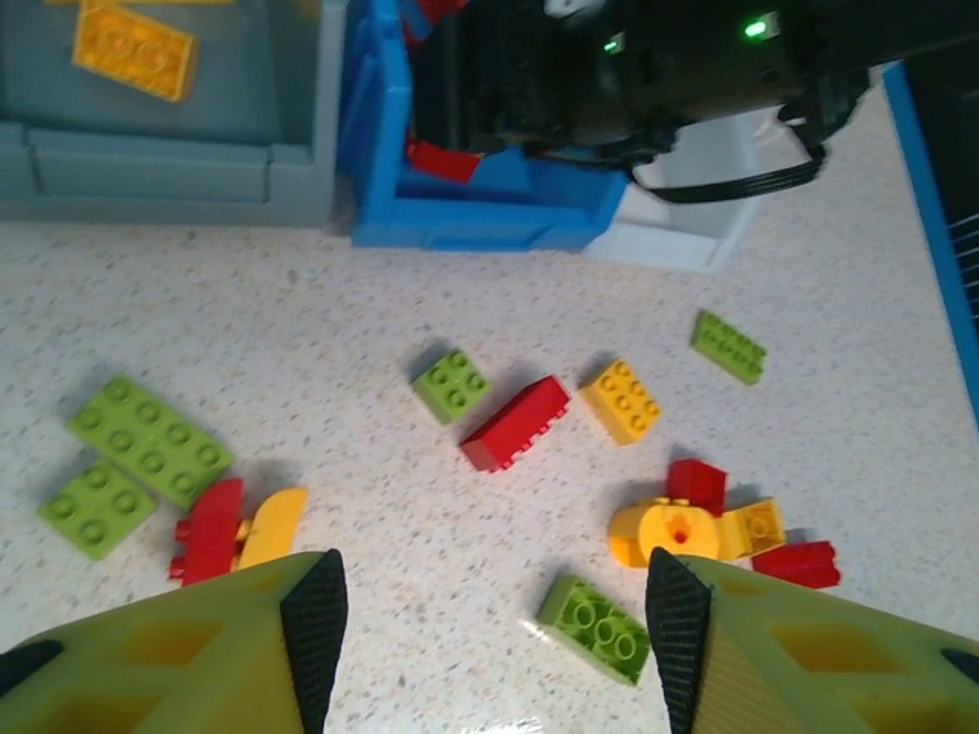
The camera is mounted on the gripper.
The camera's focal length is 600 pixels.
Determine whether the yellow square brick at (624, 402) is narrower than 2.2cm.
no

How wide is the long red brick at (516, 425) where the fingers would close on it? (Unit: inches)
1.0in

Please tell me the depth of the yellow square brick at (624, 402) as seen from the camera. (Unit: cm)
38.2cm

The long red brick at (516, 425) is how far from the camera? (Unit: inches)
13.1in

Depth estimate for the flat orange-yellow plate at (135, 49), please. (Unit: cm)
30.1cm

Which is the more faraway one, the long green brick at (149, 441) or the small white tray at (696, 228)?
the small white tray

